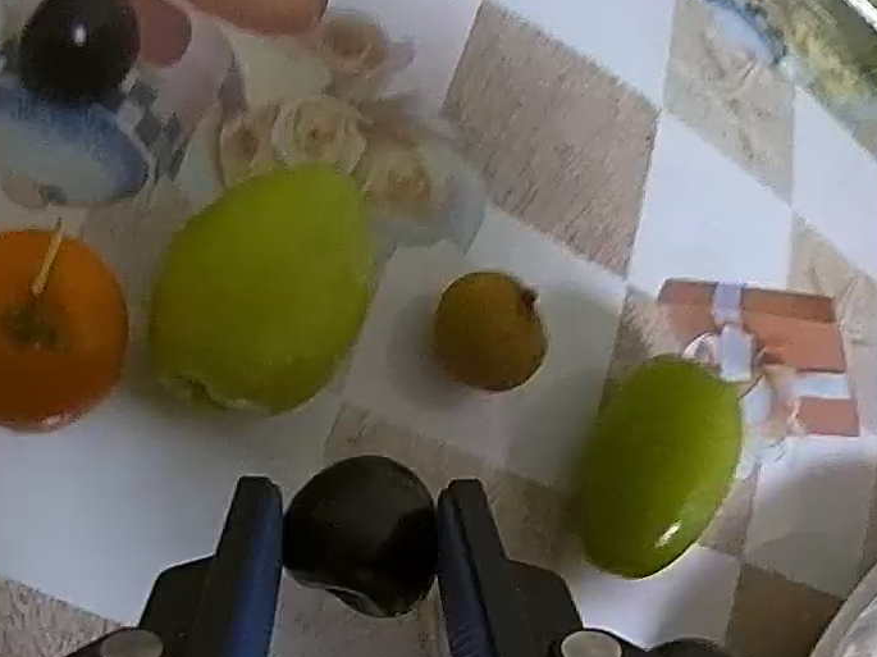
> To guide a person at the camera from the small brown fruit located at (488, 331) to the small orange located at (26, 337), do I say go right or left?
left
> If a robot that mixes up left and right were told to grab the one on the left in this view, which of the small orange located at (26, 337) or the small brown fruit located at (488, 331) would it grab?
the small brown fruit
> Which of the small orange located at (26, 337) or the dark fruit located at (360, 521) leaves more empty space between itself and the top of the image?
the dark fruit
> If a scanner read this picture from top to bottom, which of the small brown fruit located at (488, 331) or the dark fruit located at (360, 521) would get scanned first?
the small brown fruit
